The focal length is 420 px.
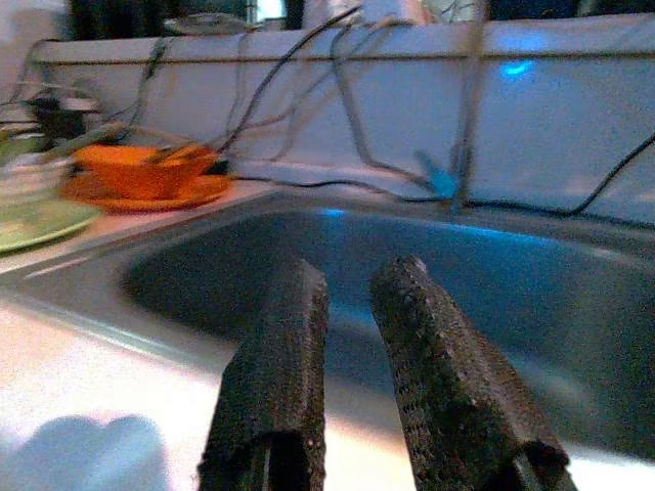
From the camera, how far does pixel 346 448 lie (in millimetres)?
149

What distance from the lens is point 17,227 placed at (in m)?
0.359

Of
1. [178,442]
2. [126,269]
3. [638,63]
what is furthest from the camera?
[638,63]

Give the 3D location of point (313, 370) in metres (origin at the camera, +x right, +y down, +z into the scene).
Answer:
(-0.002, 0.021, 0.066)

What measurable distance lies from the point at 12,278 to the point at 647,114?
2.042 ft

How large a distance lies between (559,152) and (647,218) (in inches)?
4.80

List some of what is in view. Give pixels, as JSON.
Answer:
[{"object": "sink", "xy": [572, 308]}]

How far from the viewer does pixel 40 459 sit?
14.4 cm

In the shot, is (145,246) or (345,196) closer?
(145,246)

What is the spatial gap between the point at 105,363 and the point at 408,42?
488 mm

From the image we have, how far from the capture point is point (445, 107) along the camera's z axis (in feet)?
1.767

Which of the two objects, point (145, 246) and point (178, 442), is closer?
point (178, 442)

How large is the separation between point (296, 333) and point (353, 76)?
1.823 feet

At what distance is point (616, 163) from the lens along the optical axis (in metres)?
0.476

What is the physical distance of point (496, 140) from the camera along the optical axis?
1.728 feet

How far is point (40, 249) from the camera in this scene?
347mm

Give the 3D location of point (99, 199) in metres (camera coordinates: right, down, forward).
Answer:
(-0.269, -0.047, 0.489)

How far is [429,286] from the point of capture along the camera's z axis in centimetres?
8.4
